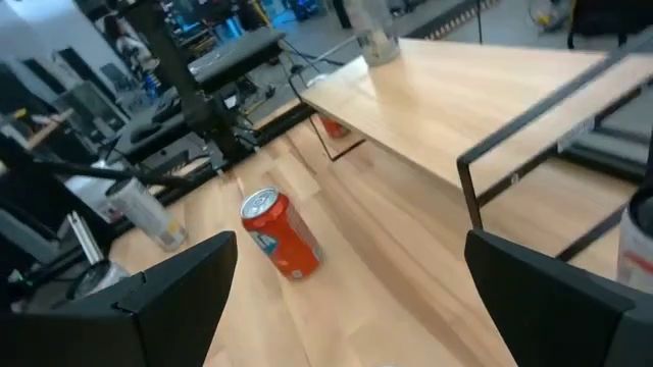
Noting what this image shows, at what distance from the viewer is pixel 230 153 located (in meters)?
0.820

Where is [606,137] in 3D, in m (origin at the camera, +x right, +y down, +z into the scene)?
(0.332, -0.058, 0.385)

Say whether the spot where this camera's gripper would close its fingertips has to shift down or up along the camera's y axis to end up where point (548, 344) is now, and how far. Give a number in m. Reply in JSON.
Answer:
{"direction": "down", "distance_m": 0.017}

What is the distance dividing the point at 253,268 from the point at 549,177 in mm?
420

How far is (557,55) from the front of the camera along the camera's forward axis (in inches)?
12.72

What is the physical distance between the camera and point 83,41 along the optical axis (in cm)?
408.7

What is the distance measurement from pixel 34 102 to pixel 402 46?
3682mm

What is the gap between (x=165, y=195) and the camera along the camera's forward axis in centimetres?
82.1

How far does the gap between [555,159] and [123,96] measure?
4815 mm

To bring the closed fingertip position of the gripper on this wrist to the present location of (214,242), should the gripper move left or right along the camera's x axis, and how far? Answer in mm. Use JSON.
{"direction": "left", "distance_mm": 41}

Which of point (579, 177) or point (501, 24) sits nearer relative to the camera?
point (579, 177)

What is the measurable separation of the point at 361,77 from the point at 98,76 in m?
4.960

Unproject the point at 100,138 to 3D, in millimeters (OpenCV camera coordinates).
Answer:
(-2392, -518, 3515)

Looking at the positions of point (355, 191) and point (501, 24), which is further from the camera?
point (501, 24)

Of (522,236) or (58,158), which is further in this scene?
(58,158)

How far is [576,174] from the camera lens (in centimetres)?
39.0

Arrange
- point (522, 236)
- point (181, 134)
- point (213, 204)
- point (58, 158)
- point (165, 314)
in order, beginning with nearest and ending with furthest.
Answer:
point (165, 314) → point (522, 236) → point (213, 204) → point (181, 134) → point (58, 158)

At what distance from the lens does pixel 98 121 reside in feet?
11.315

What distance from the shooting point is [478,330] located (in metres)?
0.307

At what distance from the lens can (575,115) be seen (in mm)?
252

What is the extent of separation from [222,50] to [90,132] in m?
2.874

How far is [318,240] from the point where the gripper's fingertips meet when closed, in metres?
0.387

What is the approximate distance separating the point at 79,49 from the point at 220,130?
459.4 cm

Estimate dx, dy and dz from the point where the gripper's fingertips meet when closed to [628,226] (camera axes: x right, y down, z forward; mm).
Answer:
(148, 3, 62)

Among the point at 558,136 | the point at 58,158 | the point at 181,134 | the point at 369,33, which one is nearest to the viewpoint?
the point at 558,136

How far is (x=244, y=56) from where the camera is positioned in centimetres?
113.9

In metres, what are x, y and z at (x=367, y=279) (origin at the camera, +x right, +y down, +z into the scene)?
(0.053, 0.113, 0.401)
